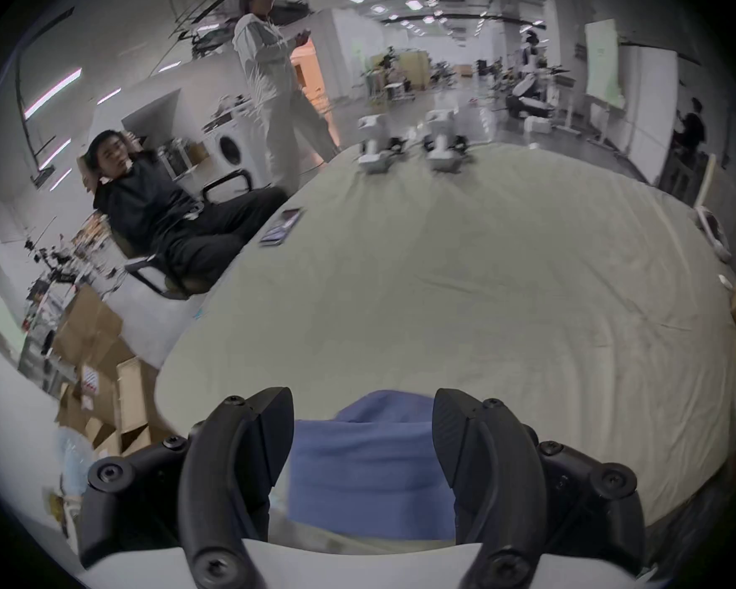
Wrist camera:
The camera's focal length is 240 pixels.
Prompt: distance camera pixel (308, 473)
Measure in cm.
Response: 21.1

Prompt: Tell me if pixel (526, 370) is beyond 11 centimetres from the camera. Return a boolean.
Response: True

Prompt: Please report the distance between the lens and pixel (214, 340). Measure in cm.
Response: 38.2

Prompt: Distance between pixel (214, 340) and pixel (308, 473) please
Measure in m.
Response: 0.303

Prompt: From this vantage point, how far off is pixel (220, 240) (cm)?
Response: 57.4

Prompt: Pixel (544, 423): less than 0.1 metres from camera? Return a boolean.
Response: False

